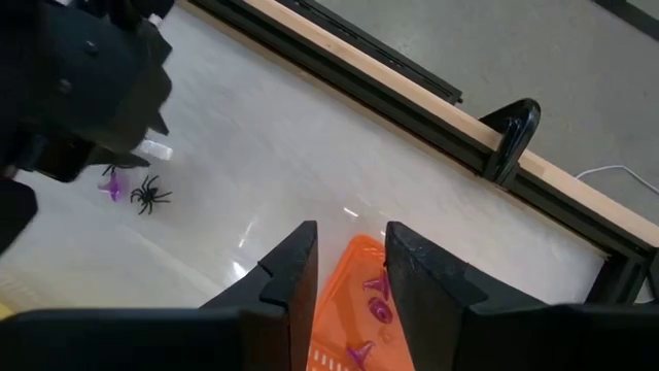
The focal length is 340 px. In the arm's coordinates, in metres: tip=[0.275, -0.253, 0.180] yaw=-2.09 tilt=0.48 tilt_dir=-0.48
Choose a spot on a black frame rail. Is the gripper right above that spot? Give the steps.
Black frame rail: pixel (630, 266)
Spot straight below the gripper: (343, 230)
Error right in the picture ≈ 0.239 m
Error up in the picture ≈ -0.029 m
Picture right, in the arm's axes = (cos(yaw), sin(yaw)) = (cos(-2.09), sin(-2.09)) = (-0.496, -0.868)
Picture up, in the arm's axes = (-sin(yaw), cos(yaw)) = (0.868, -0.496)
Move = error right × picture right + error up × picture up = 0.239 × (-0.496, -0.868) + (-0.029) × (0.868, -0.496) = (-0.144, -0.193) m
Target = tip + move = (0.275, -0.253) + (-0.144, -0.193) = (0.131, -0.446) m
Length of the move = √((-0.144)² + (-0.193)²) = 0.241 m
Lined up (within 0.02 m)? 0.241 ≥ 0.02, so no
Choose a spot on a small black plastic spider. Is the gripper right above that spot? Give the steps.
Small black plastic spider: pixel (147, 195)
Spot straight below the gripper: (343, 230)
Error right in the picture ≈ -0.167 m
Error up in the picture ≈ 0.029 m
Picture right, in the arm's axes = (cos(yaw), sin(yaw)) = (cos(-2.09), sin(-2.09)) = (-0.496, -0.868)
Picture up, in the arm's axes = (-sin(yaw), cos(yaw)) = (0.868, -0.496)
Move = error right × picture right + error up × picture up = -0.167 × (-0.496, -0.868) + 0.029 × (0.868, -0.496) = (0.108, 0.131) m
Target = tip + move = (0.275, -0.253) + (0.108, 0.131) = (0.383, -0.122) m
Length of the move = √(0.108² + 0.131²) = 0.170 m
Lined up (within 0.02 m)? 0.170 ≥ 0.02, so no
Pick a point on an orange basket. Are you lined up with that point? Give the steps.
Orange basket: pixel (346, 326)
Spot straight below the gripper: (343, 230)
Error right in the picture ≈ 0.001 m
Error up in the picture ≈ -0.079 m
Picture right, in the arm's axes = (cos(yaw), sin(yaw)) = (cos(-2.09), sin(-2.09)) = (-0.496, -0.868)
Picture up, in the arm's axes = (-sin(yaw), cos(yaw)) = (0.868, -0.496)
Move = error right × picture right + error up × picture up = 0.001 × (-0.496, -0.868) + (-0.079) × (0.868, -0.496) = (-0.069, 0.038) m
Target = tip + move = (0.275, -0.253) + (-0.069, 0.038) = (0.206, -0.215) m
Length of the move = √((-0.069)² + 0.038²) = 0.079 m
Lined up (within 0.02 m)? 0.079 ≥ 0.02, so no
